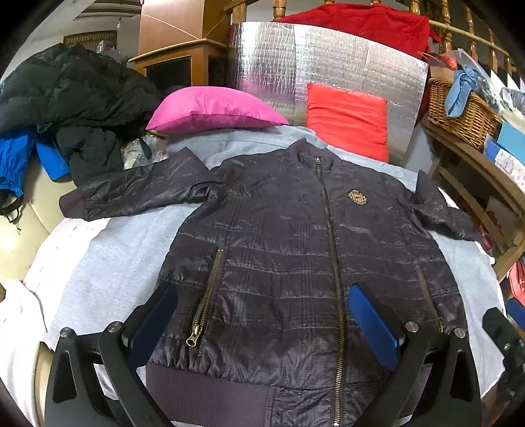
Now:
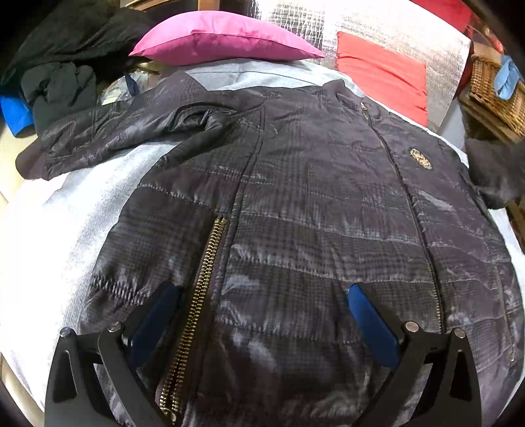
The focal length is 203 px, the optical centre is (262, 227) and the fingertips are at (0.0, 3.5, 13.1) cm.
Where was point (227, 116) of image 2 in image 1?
[220, 189]
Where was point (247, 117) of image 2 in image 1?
[232, 187]
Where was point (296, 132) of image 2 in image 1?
[263, 194]
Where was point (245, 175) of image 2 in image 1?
[231, 227]
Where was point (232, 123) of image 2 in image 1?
[223, 194]
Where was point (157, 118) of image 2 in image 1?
[179, 191]
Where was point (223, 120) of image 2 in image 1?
[218, 192]
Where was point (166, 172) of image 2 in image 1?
[191, 226]
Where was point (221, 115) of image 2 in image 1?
[217, 189]
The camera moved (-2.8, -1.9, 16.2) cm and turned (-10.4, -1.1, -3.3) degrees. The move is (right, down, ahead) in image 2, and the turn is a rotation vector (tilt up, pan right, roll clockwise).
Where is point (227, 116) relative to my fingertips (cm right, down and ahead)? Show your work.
In image 1: (220, 189)
Lens distortion: too large to triangulate
Depth ≈ 20.1 cm
Right of the camera ≈ -3.9 cm
Down from the camera ≈ -12.4 cm
From the fingertips = (right, down, depth) − fingertips = (-3.9, -12.4, 20.1) − (0.0, 3.5, 13.1) = (-3.9, -15.9, 7.0) cm
Between the fingers? no
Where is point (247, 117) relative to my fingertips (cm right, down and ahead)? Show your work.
In image 1: (232, 187)
Lens distortion: too large to triangulate
Depth ≈ 21.6 cm
Right of the camera ≈ -1.7 cm
Down from the camera ≈ -13.1 cm
From the fingertips = (right, down, depth) − fingertips = (-1.7, -13.1, 21.6) − (0.0, 3.5, 13.1) = (-1.7, -16.6, 8.5) cm
Between the fingers? no
